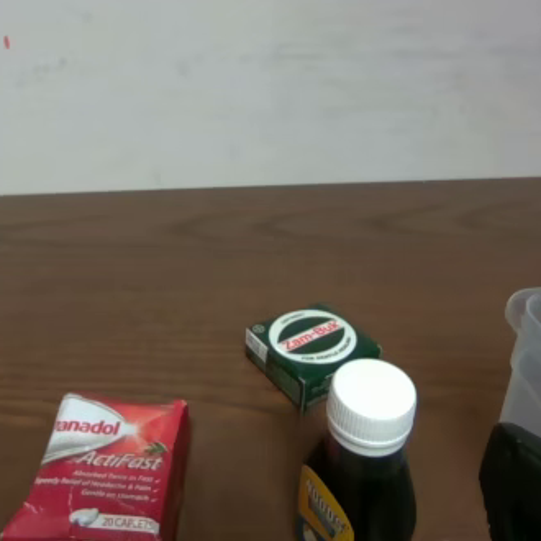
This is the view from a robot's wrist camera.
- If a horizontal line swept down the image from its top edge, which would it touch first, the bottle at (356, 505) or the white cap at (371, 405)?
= the white cap
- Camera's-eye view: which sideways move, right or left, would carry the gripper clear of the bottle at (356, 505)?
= left
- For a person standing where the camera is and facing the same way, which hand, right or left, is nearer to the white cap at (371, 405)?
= right
